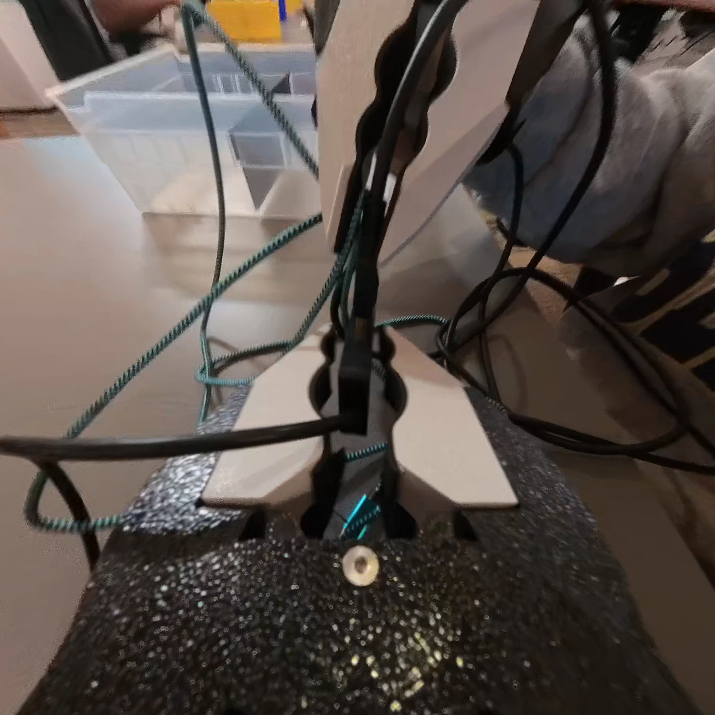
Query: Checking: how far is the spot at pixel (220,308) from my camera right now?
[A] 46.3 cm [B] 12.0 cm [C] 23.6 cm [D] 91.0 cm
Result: C
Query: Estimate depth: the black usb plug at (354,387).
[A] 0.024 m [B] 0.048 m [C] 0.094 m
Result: C
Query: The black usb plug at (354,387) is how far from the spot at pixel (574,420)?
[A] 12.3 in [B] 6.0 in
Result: B
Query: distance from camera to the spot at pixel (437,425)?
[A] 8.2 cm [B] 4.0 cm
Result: A
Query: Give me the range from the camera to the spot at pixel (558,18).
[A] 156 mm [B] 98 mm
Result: B
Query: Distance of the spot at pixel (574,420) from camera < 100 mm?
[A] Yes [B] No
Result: B
